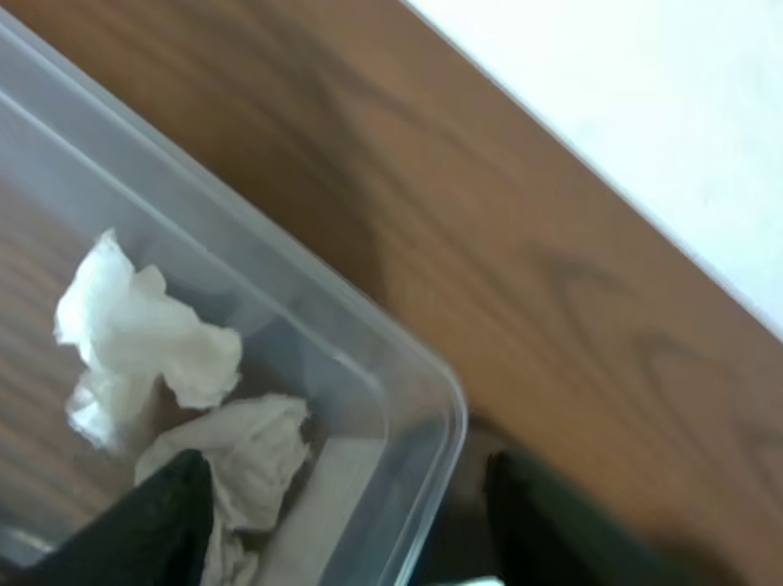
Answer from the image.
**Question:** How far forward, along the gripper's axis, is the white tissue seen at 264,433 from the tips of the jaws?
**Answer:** The white tissue seen at 264,433 is 9.4 centimeters ahead.

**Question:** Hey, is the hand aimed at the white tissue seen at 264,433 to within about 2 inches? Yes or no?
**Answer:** no

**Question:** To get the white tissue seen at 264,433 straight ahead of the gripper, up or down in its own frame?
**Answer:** You'd move down.

